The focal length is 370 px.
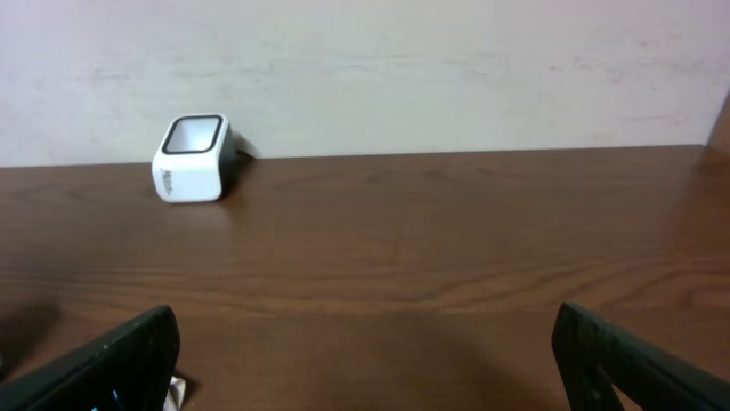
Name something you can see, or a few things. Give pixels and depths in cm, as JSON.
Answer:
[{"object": "scanner", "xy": [192, 159], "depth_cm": 47.5}]

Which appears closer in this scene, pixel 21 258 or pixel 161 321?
pixel 161 321

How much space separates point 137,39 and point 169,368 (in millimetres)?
591

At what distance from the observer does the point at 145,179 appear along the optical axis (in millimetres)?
563

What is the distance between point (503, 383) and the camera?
0.257 metres

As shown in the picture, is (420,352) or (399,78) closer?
(420,352)

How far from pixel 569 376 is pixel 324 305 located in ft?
0.845

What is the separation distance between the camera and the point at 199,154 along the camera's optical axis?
0.479 m

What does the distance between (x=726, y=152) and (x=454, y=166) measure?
417mm

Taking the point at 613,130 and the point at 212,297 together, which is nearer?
the point at 212,297

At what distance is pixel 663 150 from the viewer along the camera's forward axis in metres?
0.577

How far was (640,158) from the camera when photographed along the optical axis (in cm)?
55.6

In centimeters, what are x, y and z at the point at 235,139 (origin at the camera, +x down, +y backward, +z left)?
(-10.4, -60.4, 20.6)

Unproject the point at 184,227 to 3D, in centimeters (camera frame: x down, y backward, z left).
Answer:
(2.9, -44.4, 21.4)

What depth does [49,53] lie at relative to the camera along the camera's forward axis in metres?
0.541

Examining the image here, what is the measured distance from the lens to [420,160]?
22.84 inches

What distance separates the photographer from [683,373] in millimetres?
61

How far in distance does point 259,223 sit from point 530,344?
31.4 cm
